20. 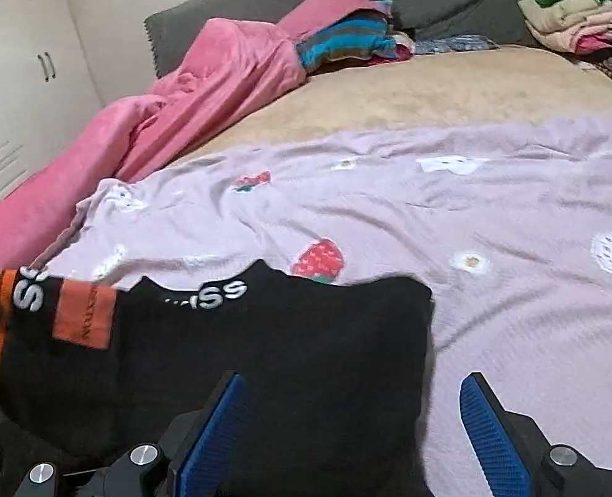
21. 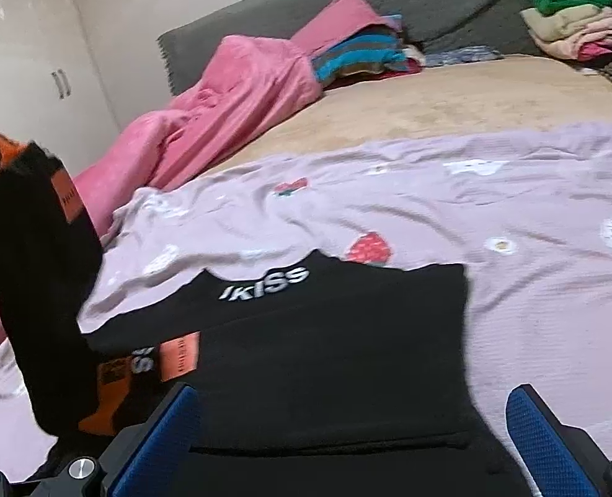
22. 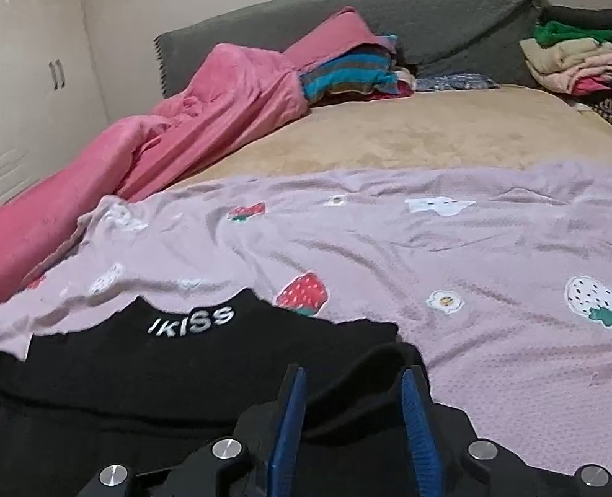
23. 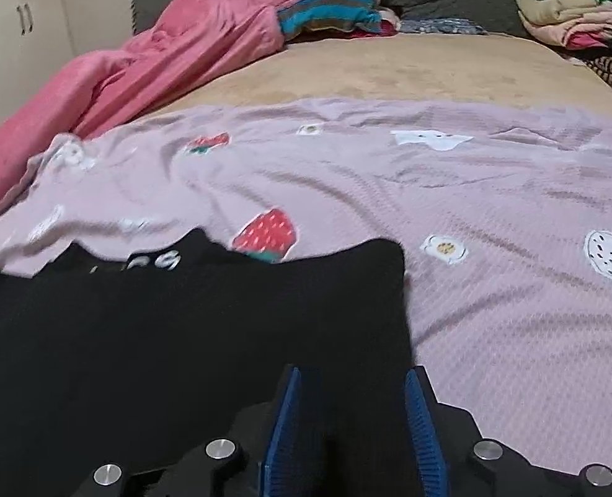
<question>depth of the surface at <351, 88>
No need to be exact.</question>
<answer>about 699 mm</answer>
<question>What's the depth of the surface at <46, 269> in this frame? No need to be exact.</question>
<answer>about 294 mm</answer>
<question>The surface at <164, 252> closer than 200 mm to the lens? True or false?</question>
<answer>false</answer>
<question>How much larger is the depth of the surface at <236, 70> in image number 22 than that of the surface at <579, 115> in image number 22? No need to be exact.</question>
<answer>about 380 mm</answer>
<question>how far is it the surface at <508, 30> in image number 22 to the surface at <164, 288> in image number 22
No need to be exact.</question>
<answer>about 1912 mm</answer>
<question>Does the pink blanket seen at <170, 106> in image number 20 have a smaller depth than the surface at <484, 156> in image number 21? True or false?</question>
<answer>false</answer>
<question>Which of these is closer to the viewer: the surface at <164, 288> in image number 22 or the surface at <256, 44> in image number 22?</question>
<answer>the surface at <164, 288> in image number 22</answer>
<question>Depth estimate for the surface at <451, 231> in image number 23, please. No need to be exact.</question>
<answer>about 272 mm</answer>
